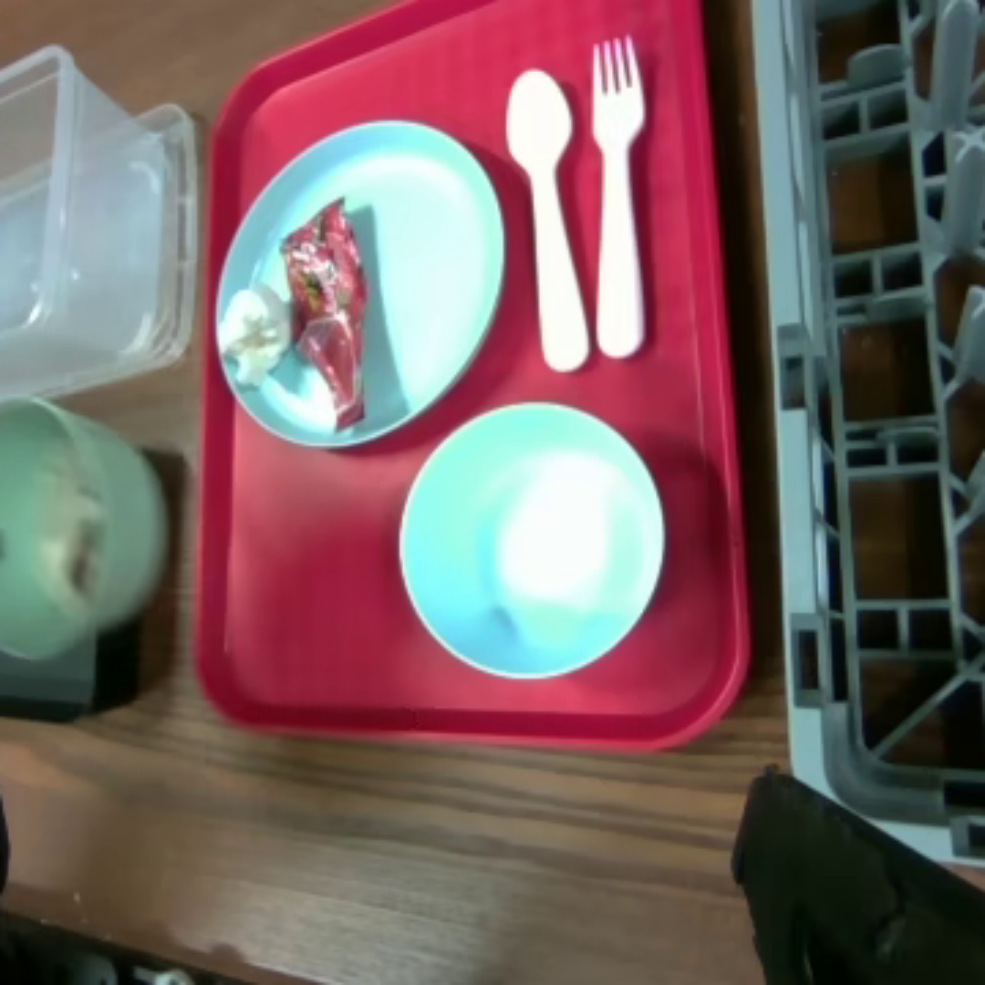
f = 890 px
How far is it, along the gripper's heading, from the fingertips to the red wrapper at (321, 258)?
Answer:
~44.5 cm.
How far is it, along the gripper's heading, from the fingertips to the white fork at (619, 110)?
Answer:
~39.9 cm.
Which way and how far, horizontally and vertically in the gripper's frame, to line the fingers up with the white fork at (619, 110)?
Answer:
11.8 cm to the right, 6.1 cm up.
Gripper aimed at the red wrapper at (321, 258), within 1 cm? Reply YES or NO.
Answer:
NO.
